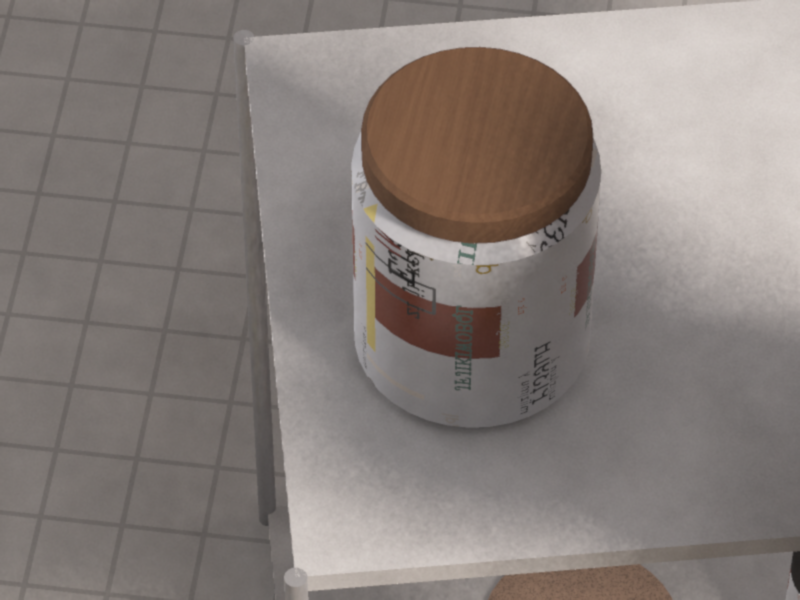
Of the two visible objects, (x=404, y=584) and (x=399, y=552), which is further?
(x=404, y=584)

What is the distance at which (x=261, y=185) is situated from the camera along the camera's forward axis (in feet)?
4.492

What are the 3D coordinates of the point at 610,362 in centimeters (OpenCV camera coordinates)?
(7.6, 2.2, 131.7)

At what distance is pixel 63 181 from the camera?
179.4 cm

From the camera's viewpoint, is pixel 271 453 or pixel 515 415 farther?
pixel 271 453

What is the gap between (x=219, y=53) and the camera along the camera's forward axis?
1846 millimetres

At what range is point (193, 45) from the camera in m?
1.850

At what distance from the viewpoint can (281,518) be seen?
5.441 feet

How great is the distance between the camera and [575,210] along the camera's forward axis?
1231mm

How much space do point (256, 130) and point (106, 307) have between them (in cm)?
37.6

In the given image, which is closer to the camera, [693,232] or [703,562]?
[693,232]

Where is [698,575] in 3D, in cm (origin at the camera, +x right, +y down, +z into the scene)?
(13.3, 12.3, 163.9)

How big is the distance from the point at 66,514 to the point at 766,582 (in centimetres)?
31.9

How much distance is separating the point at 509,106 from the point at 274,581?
45.3 centimetres

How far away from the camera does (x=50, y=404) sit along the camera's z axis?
1.710 m

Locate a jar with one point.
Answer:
(474, 236)

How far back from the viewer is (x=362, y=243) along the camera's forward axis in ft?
4.106

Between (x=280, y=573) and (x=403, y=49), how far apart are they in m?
0.321
